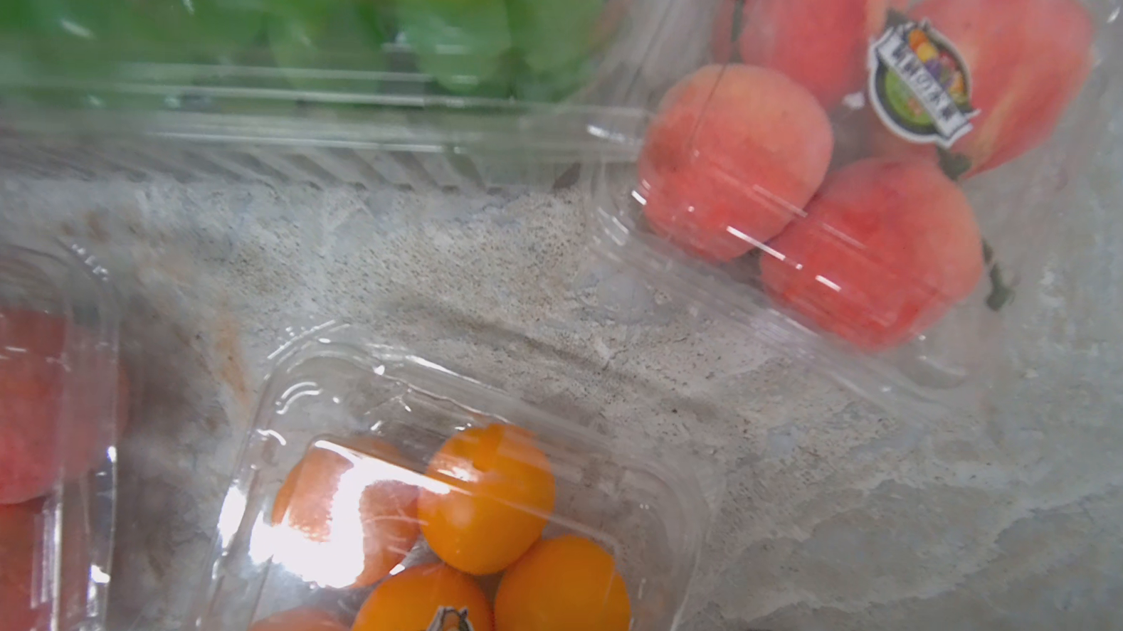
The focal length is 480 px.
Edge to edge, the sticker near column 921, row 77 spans 3 cm.
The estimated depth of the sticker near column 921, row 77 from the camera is 10 cm.
